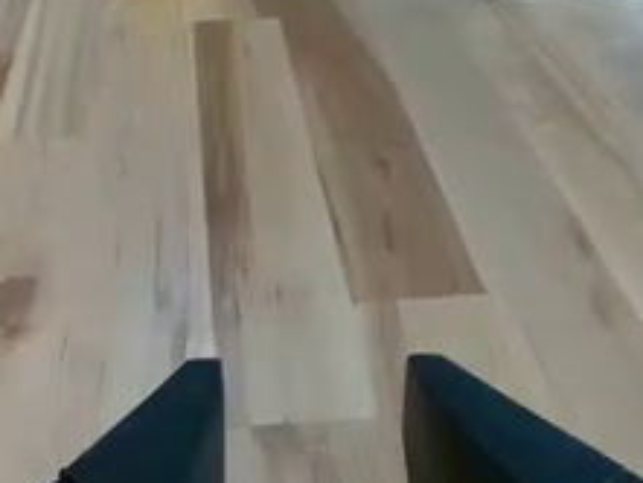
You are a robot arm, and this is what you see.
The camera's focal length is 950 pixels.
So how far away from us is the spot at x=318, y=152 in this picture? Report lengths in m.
0.382 m
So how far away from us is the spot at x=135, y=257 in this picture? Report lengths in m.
0.323 m
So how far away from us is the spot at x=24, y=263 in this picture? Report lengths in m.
0.318 m
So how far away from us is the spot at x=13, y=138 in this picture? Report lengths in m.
0.386 m
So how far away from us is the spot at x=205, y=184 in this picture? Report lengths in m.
0.360 m
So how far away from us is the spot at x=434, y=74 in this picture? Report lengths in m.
0.440 m
